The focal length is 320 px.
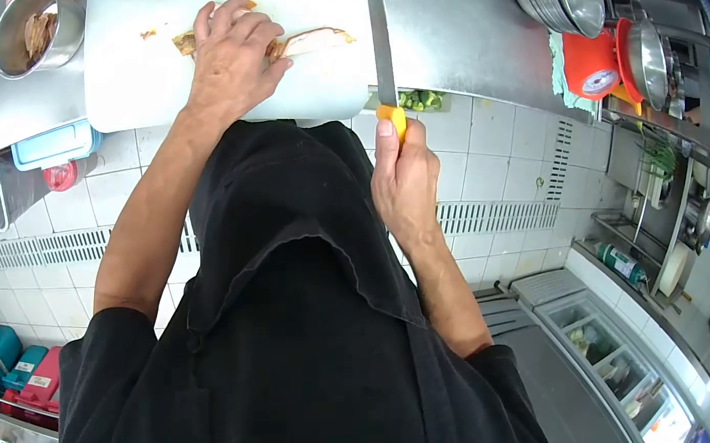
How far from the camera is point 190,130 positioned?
0.920 feet

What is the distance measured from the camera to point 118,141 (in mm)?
1017

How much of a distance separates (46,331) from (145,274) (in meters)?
2.194

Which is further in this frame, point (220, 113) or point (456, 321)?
point (456, 321)

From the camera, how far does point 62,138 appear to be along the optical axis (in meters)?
0.601

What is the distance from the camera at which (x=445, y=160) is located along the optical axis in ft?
4.932

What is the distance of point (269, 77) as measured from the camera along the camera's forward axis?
0.316 metres

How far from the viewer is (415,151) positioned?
0.299 metres

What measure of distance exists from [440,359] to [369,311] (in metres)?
0.078

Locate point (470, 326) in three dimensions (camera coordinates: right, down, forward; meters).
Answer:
(0.147, 0.124, 0.354)

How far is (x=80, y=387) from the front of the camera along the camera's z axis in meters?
0.152

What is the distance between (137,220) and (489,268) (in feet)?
6.541

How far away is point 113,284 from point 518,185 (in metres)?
1.927

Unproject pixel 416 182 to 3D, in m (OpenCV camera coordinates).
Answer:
(0.061, -0.038, 0.305)

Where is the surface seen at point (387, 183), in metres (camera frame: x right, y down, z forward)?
(0.032, -0.037, 0.306)

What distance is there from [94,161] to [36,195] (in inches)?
12.38

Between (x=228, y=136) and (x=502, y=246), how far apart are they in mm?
1722

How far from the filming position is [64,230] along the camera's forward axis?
1058mm

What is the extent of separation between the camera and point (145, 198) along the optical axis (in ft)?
0.859
